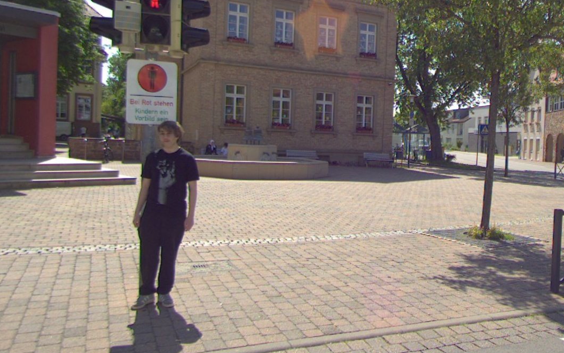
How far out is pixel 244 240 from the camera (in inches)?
318

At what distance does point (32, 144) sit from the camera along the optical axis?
51.7 feet

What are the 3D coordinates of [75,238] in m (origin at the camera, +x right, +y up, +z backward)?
(-2.80, -0.81, -7.92)

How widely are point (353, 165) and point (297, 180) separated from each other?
10.2 meters

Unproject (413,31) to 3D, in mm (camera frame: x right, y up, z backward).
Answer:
(2379, 2544, -9255)

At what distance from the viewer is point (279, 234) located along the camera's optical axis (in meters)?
8.62

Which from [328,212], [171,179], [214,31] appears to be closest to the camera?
[171,179]

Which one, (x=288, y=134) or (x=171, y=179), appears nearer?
(x=171, y=179)

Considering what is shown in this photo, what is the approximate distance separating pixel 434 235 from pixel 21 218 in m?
6.70

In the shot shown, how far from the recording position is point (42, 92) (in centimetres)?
1579

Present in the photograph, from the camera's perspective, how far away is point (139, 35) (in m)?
4.95

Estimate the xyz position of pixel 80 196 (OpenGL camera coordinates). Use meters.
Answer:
(-4.14, -0.37, -11.94)

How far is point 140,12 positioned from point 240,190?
951 cm

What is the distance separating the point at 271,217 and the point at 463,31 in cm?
476

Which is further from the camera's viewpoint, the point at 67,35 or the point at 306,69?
the point at 67,35

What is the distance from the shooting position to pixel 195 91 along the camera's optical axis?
1112 inches

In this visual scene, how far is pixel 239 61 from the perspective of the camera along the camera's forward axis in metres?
27.7

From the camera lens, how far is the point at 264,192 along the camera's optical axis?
14.1 metres

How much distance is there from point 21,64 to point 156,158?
1282 cm

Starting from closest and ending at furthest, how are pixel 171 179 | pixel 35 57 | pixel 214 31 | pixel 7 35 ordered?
1. pixel 171 179
2. pixel 35 57
3. pixel 7 35
4. pixel 214 31

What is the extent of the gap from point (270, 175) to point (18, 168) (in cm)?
812

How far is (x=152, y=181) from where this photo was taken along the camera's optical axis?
501 centimetres

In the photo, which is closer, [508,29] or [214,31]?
[508,29]
